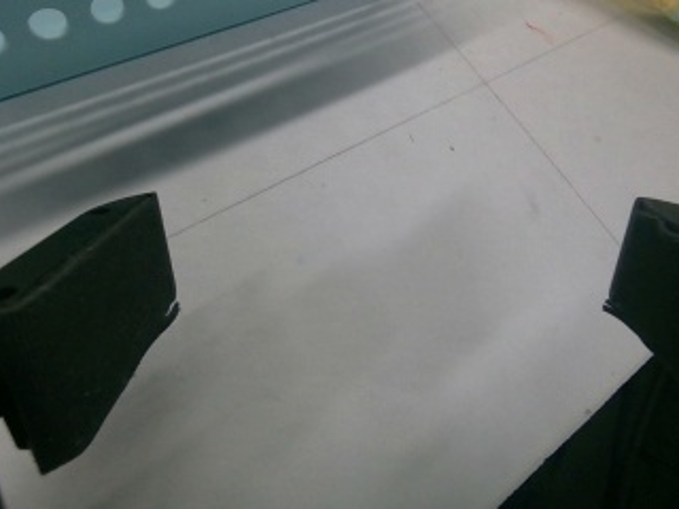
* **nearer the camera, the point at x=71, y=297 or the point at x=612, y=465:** point at x=71, y=297
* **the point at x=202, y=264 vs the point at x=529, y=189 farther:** point at x=529, y=189
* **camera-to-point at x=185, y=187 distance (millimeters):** 137
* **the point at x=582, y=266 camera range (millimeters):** 149
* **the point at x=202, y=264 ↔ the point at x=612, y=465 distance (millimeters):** 128
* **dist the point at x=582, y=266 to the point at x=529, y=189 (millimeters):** 31
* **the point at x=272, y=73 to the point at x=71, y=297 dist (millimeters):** 116
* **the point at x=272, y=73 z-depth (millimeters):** 157
